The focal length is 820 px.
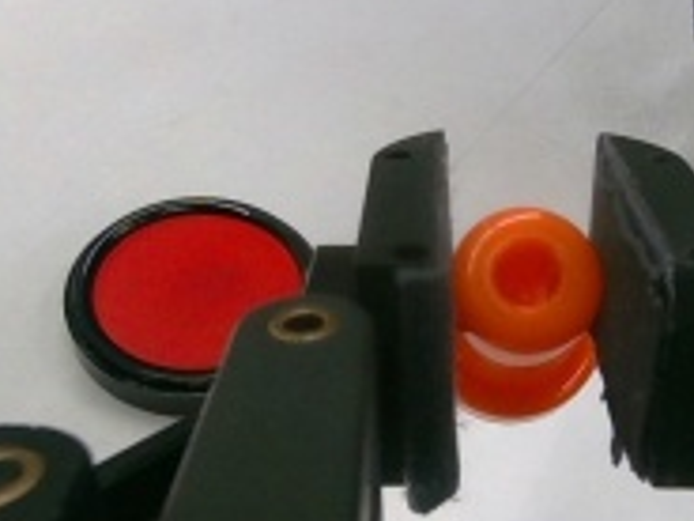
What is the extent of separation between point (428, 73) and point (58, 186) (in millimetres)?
146

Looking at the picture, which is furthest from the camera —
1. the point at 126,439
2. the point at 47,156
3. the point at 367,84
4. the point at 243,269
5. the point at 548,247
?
the point at 367,84

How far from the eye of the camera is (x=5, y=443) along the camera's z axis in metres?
0.067

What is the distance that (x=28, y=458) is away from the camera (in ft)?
0.214

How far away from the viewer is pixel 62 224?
0.848 ft

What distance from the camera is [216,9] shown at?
1.122ft

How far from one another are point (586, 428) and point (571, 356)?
0.132 m

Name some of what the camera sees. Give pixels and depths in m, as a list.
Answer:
- red-filled black dish (186, 296): 0.230 m
- small orange bottle (526, 315): 0.099 m

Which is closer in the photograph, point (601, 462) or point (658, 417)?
point (658, 417)

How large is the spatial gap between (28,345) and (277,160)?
0.100 meters

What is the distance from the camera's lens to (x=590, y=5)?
0.382 metres

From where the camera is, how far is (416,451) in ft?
0.281

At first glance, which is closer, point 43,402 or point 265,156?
point 43,402

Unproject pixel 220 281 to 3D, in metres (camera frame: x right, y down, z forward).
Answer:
(-0.034, 0.006, 0.234)

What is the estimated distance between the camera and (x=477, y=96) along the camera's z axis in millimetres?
324

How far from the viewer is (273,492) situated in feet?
0.192

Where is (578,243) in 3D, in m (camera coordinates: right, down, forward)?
(0.029, -0.002, 0.100)

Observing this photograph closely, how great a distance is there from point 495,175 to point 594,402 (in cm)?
9.7
